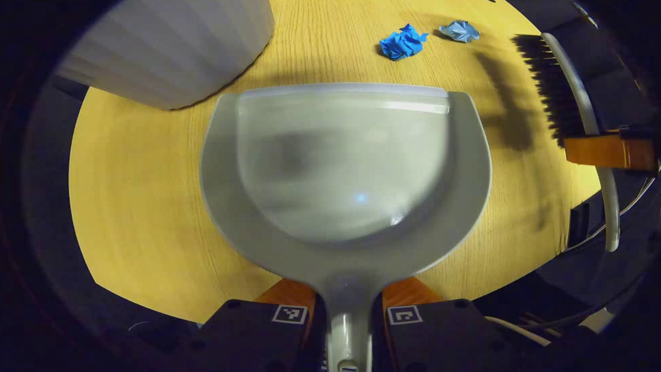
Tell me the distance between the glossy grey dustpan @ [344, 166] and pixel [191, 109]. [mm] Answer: 177
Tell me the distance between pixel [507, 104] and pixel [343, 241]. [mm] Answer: 255
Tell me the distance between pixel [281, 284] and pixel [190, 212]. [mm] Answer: 131
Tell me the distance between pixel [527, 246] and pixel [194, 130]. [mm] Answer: 398
